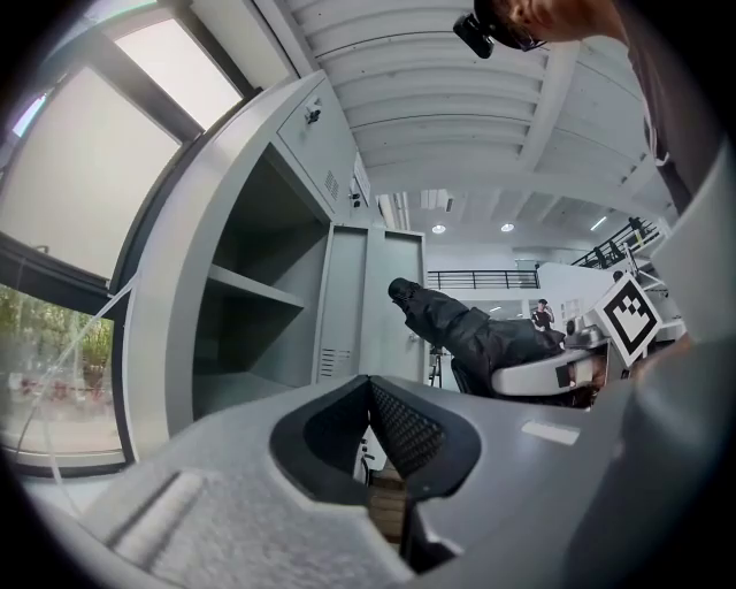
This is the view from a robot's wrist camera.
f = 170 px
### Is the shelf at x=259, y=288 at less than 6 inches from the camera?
Nope.

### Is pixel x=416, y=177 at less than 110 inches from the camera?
Yep.

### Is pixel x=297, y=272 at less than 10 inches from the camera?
Nope.

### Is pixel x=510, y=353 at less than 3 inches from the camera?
Nope.

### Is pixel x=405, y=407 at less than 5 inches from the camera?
Yep.

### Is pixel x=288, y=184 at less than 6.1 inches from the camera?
Nope.

